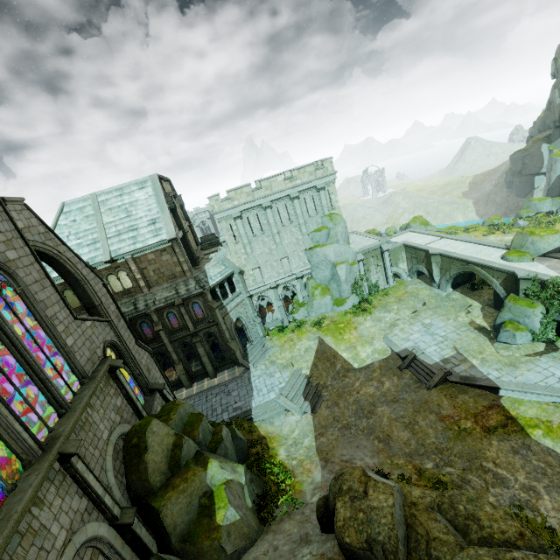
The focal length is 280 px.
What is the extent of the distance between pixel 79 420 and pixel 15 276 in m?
6.75

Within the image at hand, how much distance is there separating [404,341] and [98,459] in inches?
944

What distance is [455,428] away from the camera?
18562mm

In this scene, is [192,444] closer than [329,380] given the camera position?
Yes

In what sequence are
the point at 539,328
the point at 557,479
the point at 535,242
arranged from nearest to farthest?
the point at 557,479 → the point at 539,328 → the point at 535,242

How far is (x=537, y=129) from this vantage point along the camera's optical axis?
6200cm

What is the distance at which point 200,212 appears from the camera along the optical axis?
6681 centimetres

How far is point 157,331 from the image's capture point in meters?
26.5

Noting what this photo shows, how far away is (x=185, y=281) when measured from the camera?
2720 cm

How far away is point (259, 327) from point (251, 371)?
5435 millimetres

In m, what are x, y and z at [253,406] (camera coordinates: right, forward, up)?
(-2.31, 24.22, -10.94)

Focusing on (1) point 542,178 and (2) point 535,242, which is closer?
(2) point 535,242

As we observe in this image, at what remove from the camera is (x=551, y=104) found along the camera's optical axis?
54.7 metres

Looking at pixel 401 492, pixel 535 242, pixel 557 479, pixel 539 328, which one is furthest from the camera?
pixel 535 242

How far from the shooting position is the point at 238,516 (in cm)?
1291

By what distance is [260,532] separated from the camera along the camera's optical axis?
13.2 metres

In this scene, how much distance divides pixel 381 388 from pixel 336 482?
12.9m

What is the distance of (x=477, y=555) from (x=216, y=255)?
3029cm

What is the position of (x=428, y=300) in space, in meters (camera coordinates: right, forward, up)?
(16.35, 30.86, -2.27)

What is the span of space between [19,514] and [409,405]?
21.6 meters

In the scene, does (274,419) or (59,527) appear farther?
(274,419)

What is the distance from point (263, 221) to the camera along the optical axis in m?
30.4

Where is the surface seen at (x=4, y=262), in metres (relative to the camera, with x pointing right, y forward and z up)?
(-11.66, 11.86, 0.76)
